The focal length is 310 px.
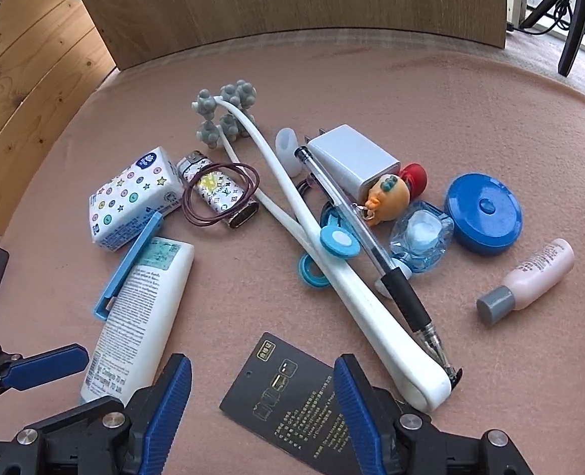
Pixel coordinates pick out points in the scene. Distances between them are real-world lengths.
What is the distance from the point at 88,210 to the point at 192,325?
17.5 centimetres

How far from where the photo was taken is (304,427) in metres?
0.130

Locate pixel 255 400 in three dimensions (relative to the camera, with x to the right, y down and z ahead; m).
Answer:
(-0.018, 0.083, 0.142)

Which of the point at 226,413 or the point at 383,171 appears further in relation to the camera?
the point at 383,171

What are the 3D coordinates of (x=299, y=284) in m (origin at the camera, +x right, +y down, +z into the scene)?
(0.004, 0.025, 0.168)

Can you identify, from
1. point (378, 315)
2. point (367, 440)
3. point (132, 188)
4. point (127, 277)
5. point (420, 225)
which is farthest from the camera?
point (132, 188)

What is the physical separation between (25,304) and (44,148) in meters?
0.261

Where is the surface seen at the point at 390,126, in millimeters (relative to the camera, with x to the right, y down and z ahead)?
(72, -81, 208)

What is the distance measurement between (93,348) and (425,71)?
1.156ft

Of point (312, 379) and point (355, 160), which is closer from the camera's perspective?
point (312, 379)

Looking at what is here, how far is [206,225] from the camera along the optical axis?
201 mm

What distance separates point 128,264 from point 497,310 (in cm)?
20.7

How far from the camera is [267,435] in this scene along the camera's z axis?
5.18 inches

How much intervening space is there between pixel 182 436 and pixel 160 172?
0.171m

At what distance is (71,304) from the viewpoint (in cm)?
20.0

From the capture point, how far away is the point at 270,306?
0.542 ft

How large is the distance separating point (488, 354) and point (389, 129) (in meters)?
0.159

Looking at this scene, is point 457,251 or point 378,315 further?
point 457,251

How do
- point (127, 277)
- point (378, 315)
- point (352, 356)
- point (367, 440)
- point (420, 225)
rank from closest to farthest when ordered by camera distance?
point (367, 440) → point (352, 356) → point (378, 315) → point (420, 225) → point (127, 277)

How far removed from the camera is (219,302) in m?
0.173

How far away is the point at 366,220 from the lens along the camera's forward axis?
0.525ft

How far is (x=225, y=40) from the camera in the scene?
35.1cm

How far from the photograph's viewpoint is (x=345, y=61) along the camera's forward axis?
26.1cm
